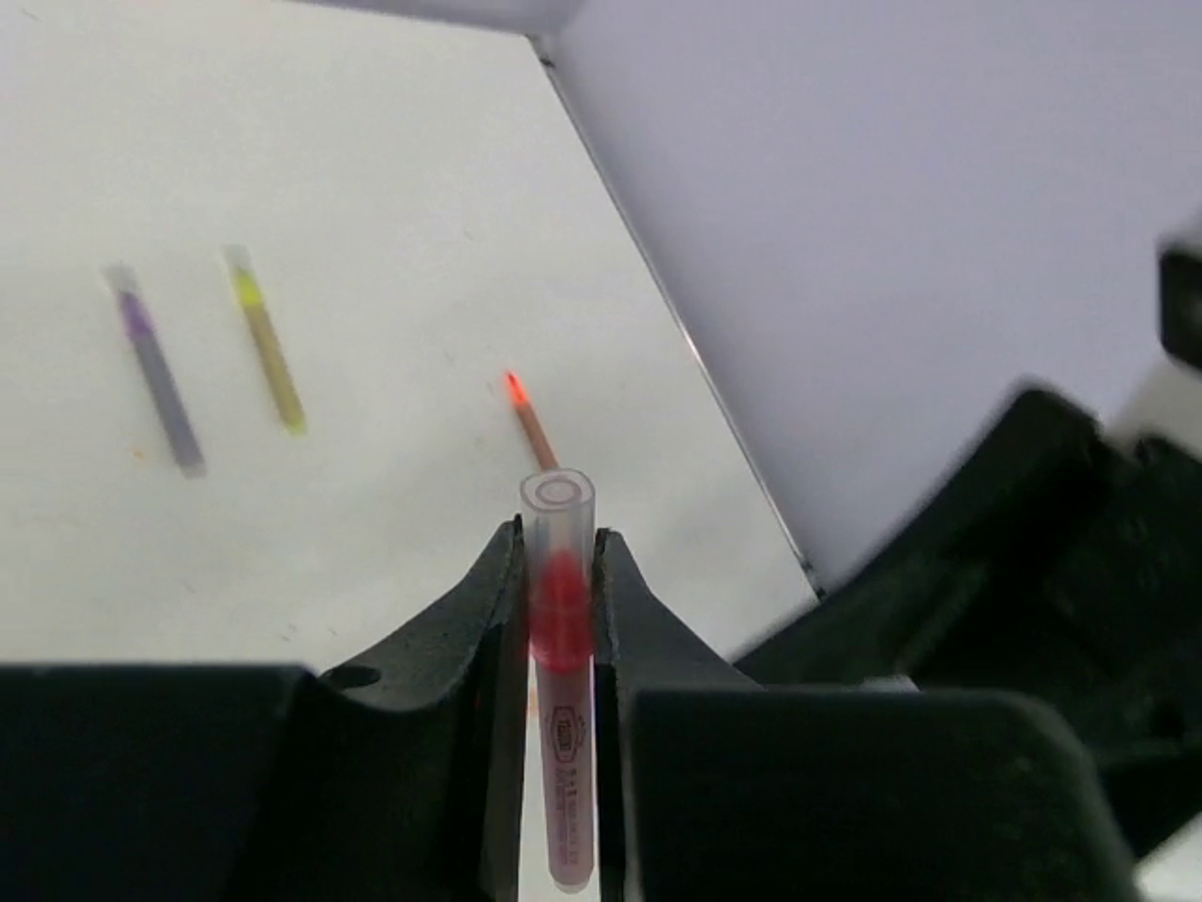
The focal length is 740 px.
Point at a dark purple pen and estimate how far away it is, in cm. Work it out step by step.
Location: (156, 374)
Opposite edges: (117, 267), (195, 474)
Span in pixels = √((195 - 117)² + (474 - 267)²) = 221 px
True span ≈ 12.3 cm
Depth = focal length · true span / span in pixels = 740 · 12.3 / 221 = 41.2 cm
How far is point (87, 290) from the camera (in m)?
0.38
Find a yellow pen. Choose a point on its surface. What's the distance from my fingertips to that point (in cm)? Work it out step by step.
Where the fingertips would meet: at (569, 543), depth ≈ 14.9 cm
Yellow pen: at (248, 290), depth ≈ 44.4 cm
Ahead = object depth - fingertip depth = 44.4 - 14.9 = 29.5 cm
Right of the fingertips ≈ -20.6 cm
Down from the fingertips ≈ -11.8 cm
Distance = √(ahead² + right² + down²) = √(29.5² + (-20.6)² + (-11.8)²) = 37.9 cm
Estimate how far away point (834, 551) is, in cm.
78.9
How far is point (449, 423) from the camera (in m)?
0.51
